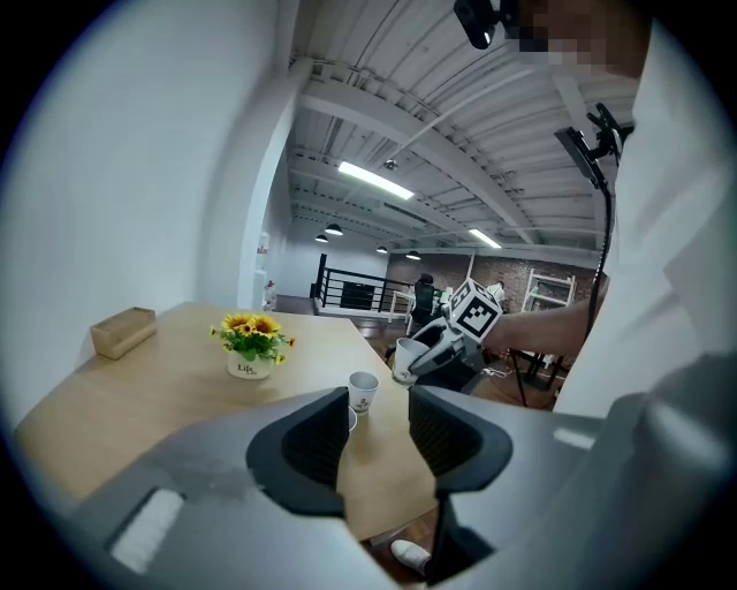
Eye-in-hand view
<question>Ranking pixel (491, 167) and pixel (275, 390) by distance from the camera, which comes out farther?</question>
<answer>Pixel (491, 167).</answer>
<question>Let me know the depth of pixel (385, 452).</question>
<answer>Around 27.8 centimetres.</answer>
<question>What is the distance between the camera and pixel (503, 232)?</question>
<answer>It's 343.6 centimetres away.</answer>
<question>distance camera pixel (416, 319)</question>
<answer>295.5 centimetres.</answer>
